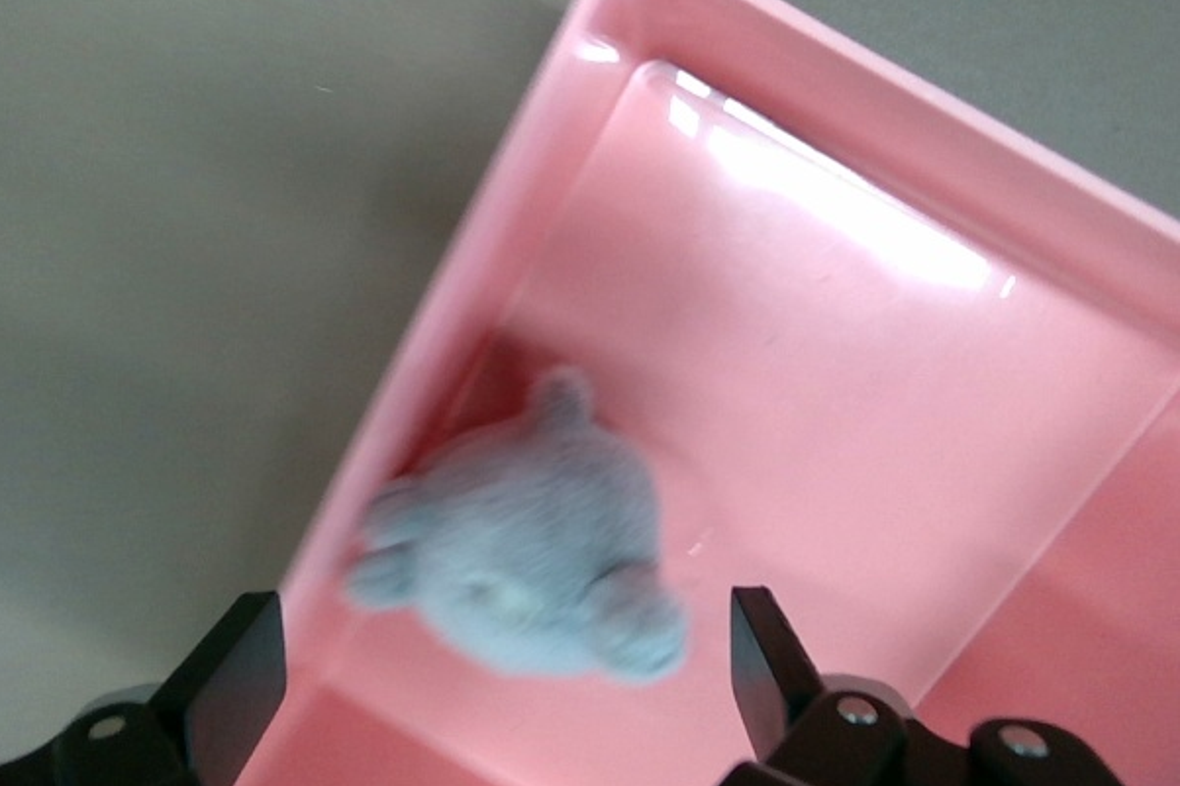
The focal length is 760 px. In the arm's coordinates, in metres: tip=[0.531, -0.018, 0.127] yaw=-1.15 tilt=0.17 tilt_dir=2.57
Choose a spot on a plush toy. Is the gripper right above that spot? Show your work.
Plush toy: pixel (520, 547)
Spot straight below the gripper: (556, 464)
Error right in the picture ≈ -0.009 m
Error up in the picture ≈ -0.021 m
Picture right, in the arm's axes = (cos(yaw), sin(yaw)) = (cos(-1.15), sin(-1.15)) = (0.408, -0.913)
Picture up, in the arm's axes = (-sin(yaw), cos(yaw)) = (0.913, 0.408)
Move = error right × picture right + error up × picture up = -0.009 × (0.408, -0.913) + (-0.021) × (0.913, 0.408) = (-0.023, 0.000) m
Goal = tip + move = (0.531, -0.018) + (-0.023, 0.000) = (0.508, -0.018) m
Length of the move = √((-0.023)² + 0.000²) = 0.023 m
Lined up (within 0.02 m)? 0.023 ≥ 0.02, so no
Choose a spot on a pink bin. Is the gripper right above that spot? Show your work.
Pink bin: pixel (877, 332)
Spot straight below the gripper: (556, 464)
Error right in the picture ≈ 0.107 m
Error up in the picture ≈ 0.034 m
Picture right, in the arm's axes = (cos(yaw), sin(yaw)) = (cos(-1.15), sin(-1.15)) = (0.408, -0.913)
Picture up, in the arm's axes = (-sin(yaw), cos(yaw)) = (0.913, 0.408)
Move = error right × picture right + error up × picture up = 0.107 × (0.408, -0.913) + 0.034 × (0.913, 0.408) = (0.075, -0.084) m
Goal = tip + move = (0.531, -0.018) + (0.075, -0.084) = (0.606, -0.102) m
Length of the move = √(0.075² + (-0.084)²) = 0.113 m
Lined up (within 0.02 m)? 0.113 ≥ 0.02, so no
